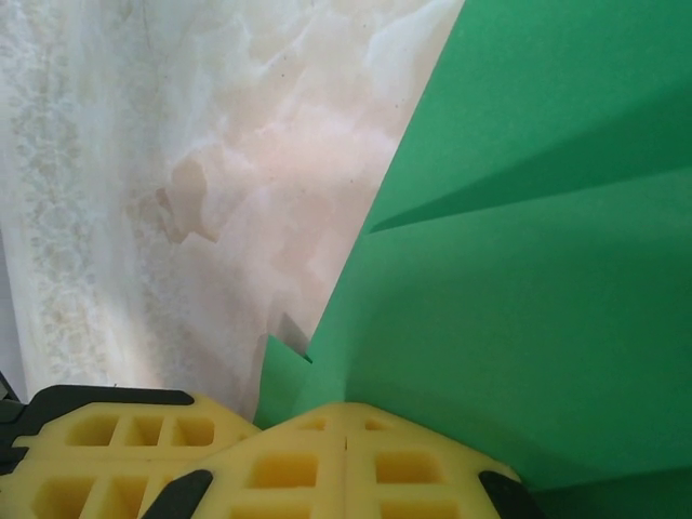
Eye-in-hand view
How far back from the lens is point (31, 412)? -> 10.8 cm
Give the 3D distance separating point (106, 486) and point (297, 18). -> 10.6 cm
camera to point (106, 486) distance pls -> 8.5 cm
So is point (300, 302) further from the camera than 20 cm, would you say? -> no
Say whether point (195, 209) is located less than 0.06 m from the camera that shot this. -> no
